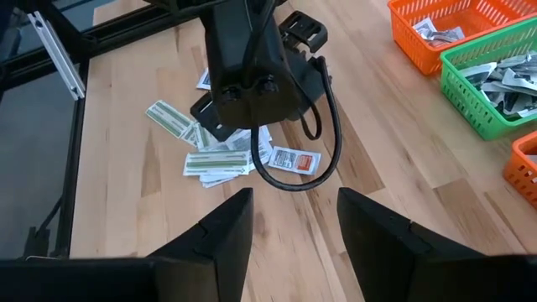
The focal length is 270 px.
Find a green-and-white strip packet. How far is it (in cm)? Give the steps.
Pixel: (224, 163)
Opposite edges: (216, 152), (216, 174)
Size in pixels = 174 - 152 = 22 px
Physical size ≈ 3.1 cm
Distance from the camera = focal length · physical size / size in pixels = 270 · 3.1 / 22 = 38.0 cm
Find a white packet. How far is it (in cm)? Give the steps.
Pixel: (294, 160)
Opposite edges: (271, 157), (318, 165)
Size in pixels = √((318 - 271)² + (165 - 157)²) = 48 px
Physical size ≈ 6.2 cm
Distance from the camera = focal length · physical size / size in pixels = 270 · 6.2 / 48 = 34.9 cm
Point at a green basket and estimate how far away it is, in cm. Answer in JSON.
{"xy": [509, 42], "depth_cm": 32.6}
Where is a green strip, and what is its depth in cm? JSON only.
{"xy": [164, 124], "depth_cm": 42.1}
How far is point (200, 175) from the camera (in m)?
0.359
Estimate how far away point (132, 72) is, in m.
0.498
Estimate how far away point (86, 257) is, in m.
0.342
